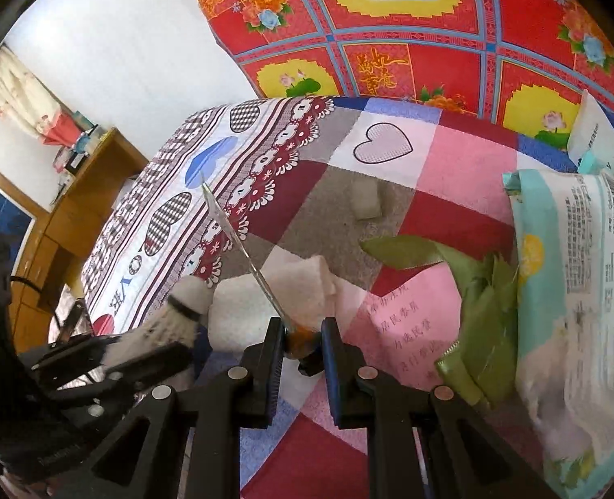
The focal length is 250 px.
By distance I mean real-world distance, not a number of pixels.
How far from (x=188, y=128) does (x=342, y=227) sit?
36.4 cm

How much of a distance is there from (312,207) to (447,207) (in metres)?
0.095

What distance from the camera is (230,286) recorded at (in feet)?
0.512

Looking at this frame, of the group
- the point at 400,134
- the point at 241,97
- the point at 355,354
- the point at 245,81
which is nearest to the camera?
the point at 355,354

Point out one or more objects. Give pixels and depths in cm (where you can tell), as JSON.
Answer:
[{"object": "pink printed paper", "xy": [406, 325], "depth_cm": 10.7}, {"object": "smaller white wad", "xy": [365, 202], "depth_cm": 16.8}, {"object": "crumpled green ribbon", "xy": [479, 289], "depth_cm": 8.3}, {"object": "thin silver wrapper", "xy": [239, 248]}, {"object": "wooden desk", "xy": [80, 200]}]

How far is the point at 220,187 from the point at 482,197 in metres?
0.232

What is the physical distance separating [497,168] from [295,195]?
0.162m

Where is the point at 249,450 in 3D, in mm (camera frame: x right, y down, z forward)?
(-35, 122, 114)

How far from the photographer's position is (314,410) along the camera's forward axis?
11.7 centimetres

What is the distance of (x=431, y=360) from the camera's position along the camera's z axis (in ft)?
0.311

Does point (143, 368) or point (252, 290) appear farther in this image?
point (252, 290)

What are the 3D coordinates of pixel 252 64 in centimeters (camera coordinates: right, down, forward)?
(-6.7, -23.6, 24.9)

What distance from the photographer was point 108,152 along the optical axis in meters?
0.885

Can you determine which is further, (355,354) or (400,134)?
(400,134)

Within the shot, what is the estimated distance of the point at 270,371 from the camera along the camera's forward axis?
80 millimetres

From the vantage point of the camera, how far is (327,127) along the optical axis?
221 mm

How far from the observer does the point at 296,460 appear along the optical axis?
0.104 meters

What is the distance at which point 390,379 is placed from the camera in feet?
0.239
